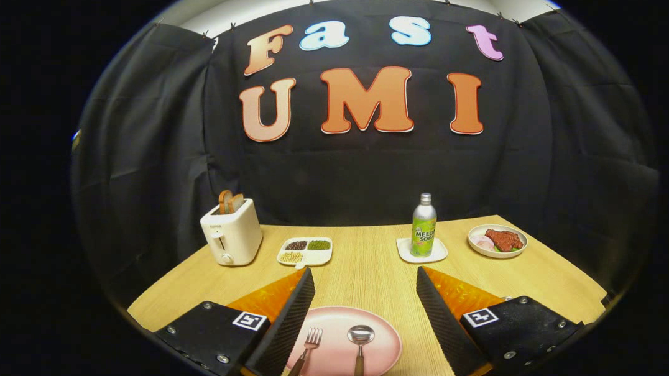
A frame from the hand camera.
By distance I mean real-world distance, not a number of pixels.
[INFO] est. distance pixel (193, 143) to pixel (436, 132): 113 cm
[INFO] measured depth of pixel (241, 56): 75 cm
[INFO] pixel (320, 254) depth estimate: 53 cm
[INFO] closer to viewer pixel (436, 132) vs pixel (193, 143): pixel (436, 132)
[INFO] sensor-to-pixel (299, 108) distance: 77 cm
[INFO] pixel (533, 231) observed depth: 63 cm
